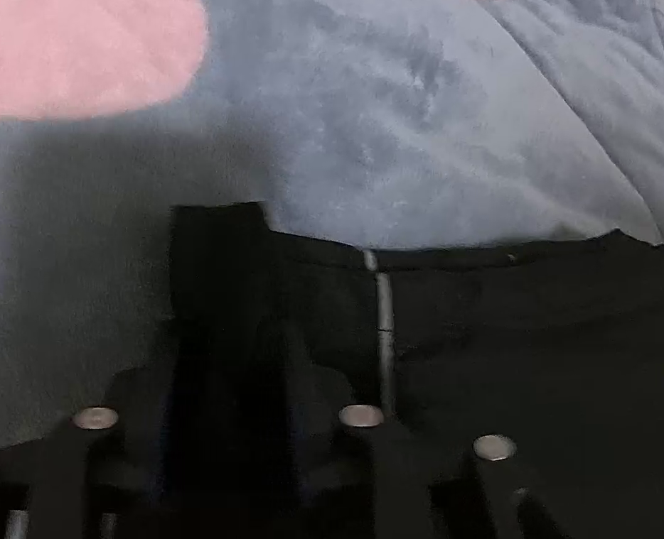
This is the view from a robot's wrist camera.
### How far away from the viewer does the grey blanket seen at (381, 89) sit?
Close to 6.2 inches.

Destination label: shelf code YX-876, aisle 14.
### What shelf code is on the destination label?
The shelf code on the label is YX-876.

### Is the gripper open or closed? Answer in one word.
Open

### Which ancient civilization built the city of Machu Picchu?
The Inca

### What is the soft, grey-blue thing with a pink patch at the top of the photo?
A blanket

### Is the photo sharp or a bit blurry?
A bit blurry

